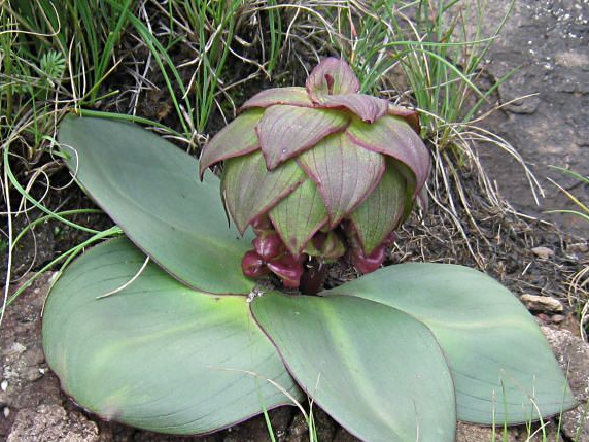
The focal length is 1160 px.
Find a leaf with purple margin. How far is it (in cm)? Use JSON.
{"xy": [477, 339], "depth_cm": 48.1}
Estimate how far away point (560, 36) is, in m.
0.686
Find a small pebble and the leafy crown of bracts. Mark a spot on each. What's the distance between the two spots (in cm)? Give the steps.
Small pebble: at (542, 303), depth ≈ 57.7 cm
Leafy crown of bracts: at (319, 173), depth ≈ 43.3 cm
Difference in the image plane ≈ 12.5 cm
Depth difference = 57.7 - 43.3 = 14.4 cm
Straight-line distance = √(difference in the image plane² + depth difference²) = √(12.5² + 14.4²) = 19.1 cm
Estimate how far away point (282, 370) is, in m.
0.447
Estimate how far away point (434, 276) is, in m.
0.508
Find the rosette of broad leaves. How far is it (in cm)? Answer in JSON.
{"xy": [273, 340], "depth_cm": 44.6}
